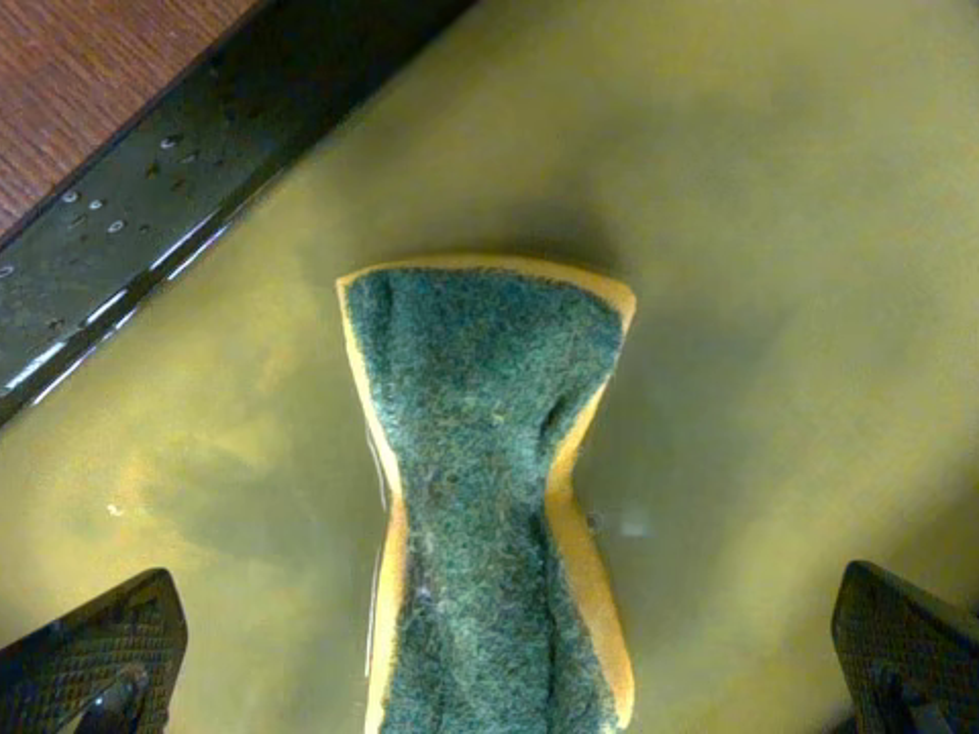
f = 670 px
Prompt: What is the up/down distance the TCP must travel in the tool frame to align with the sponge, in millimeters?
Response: 28 up

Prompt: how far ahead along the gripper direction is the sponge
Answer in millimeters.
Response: 33

